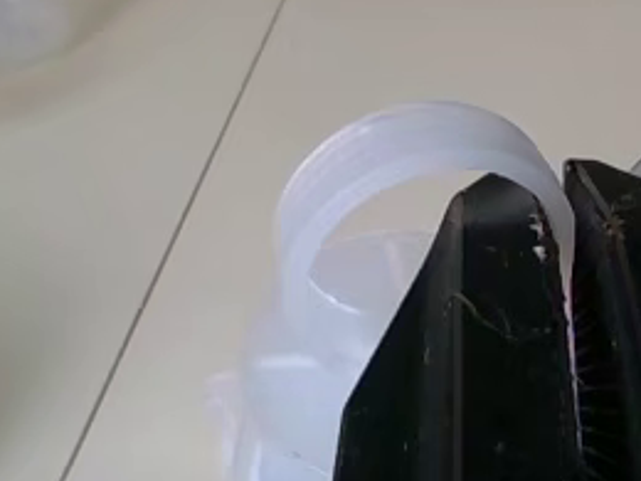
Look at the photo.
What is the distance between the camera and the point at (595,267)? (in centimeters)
7.8 cm
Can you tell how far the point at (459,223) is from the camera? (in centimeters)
8.2 cm
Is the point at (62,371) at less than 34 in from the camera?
yes
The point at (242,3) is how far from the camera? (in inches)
24.1 in
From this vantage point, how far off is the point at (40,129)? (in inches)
20.0 in
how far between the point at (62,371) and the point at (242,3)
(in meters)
0.298 m
